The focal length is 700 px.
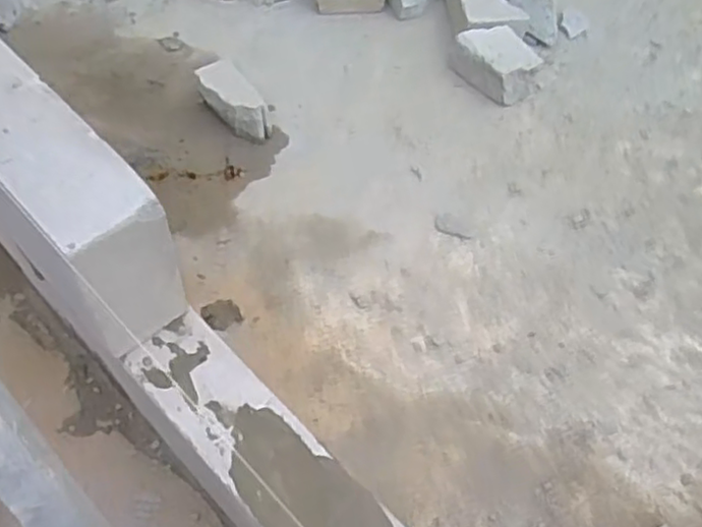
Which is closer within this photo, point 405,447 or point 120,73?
point 405,447

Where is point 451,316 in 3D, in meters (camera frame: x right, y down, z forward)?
(0.147, 0.078, 1.028)

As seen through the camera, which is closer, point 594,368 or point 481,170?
point 594,368

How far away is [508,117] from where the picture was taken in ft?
4.051

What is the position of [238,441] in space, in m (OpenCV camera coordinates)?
(-0.115, 0.182, 0.717)

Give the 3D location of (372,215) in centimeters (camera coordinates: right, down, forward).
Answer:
(3.5, -7.7, 111.9)

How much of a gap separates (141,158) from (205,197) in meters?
0.137

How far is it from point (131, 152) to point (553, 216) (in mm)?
703

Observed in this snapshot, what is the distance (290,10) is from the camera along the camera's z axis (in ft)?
4.400

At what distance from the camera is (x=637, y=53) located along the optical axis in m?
1.337

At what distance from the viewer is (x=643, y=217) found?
1136 mm

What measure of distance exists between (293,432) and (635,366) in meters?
0.543

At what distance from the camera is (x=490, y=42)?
1.240 m

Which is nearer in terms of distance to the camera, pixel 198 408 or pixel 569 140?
pixel 198 408

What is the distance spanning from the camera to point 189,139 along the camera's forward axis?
118.4 centimetres

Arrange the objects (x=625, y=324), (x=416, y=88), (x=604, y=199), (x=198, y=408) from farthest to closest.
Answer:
(x=416, y=88), (x=604, y=199), (x=625, y=324), (x=198, y=408)

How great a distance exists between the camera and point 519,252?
1.096 meters

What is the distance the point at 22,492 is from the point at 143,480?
418mm

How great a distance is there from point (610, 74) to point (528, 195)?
344 millimetres

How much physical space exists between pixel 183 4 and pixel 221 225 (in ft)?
1.676

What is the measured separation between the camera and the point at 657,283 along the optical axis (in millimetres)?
1073

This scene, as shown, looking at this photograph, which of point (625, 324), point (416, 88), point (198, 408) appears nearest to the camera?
point (198, 408)

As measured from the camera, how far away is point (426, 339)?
1.009 metres
